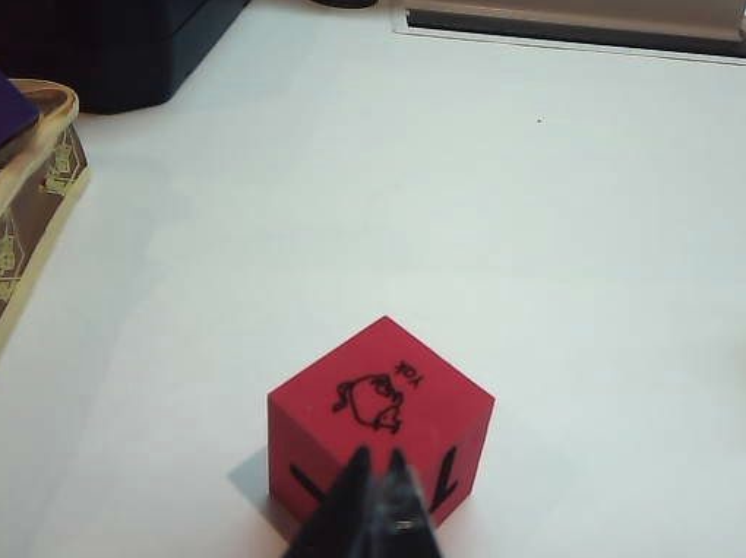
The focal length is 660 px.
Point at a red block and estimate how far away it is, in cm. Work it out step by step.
Position in the image: (379, 393)
Edge pixels: (267, 417), (487, 422)
Size in pixels = √((487 - 267)² + (422 - 417)²) = 220 px
Actual size ≈ 6.6 cm
Distance = focal length × actual size / size in pixels = 660 × 6.6 / 220 = 19.8 cm
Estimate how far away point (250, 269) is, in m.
0.316
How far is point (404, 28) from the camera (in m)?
0.608
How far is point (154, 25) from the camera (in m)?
0.401
